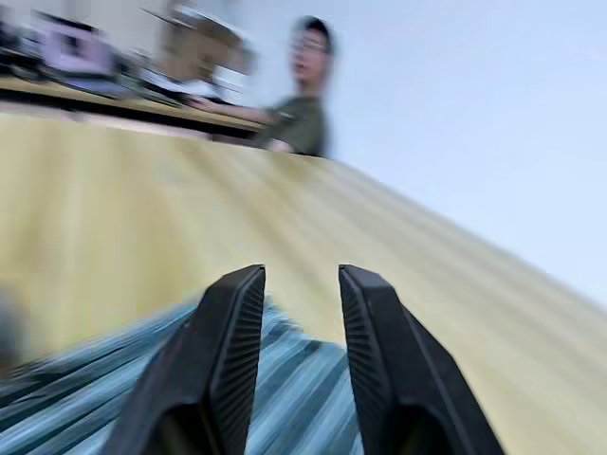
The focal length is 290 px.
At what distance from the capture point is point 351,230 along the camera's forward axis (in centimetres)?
55.5

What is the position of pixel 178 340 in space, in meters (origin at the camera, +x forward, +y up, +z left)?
(0.061, -0.020, 0.026)

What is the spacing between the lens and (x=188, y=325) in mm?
64

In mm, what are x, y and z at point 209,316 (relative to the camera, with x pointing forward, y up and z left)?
(66, -17, 22)

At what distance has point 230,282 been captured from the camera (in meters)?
0.08

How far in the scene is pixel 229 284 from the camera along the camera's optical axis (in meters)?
0.08

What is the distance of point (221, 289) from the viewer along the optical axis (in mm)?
75

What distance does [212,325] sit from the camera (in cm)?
6.4

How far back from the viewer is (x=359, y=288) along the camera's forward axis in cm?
7.6

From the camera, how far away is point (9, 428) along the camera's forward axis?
16.5 cm

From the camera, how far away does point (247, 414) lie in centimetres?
7.0
